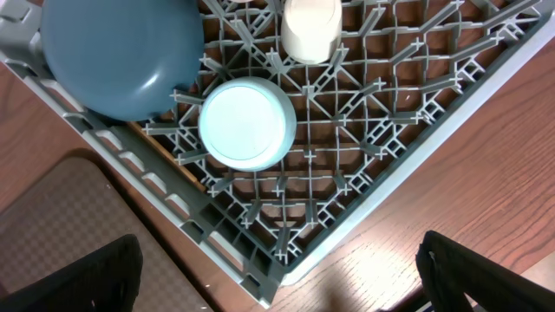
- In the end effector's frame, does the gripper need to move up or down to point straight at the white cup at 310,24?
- Up.
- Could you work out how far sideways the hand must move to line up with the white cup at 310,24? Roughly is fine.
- 3 centimetres right.
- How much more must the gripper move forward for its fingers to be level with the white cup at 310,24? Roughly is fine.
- 24 centimetres.
